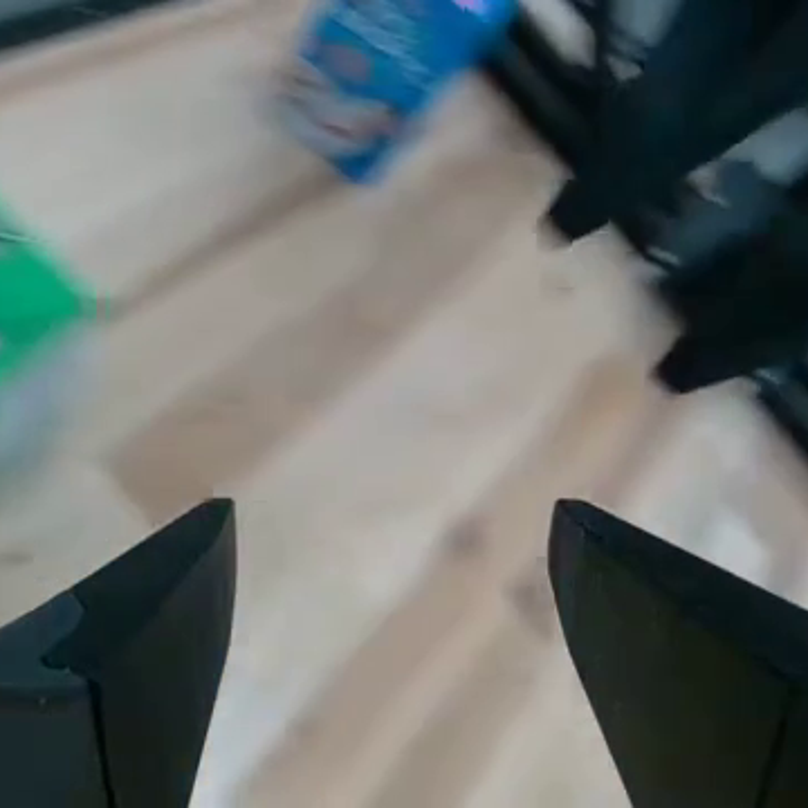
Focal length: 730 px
Along where the gripper points, the separation between its tips and the blue cereal box at (x=382, y=52) is 303 mm.
In the end effector frame, the vertical misalignment between the approach axis and the blue cereal box at (x=382, y=52) is 97 mm up.
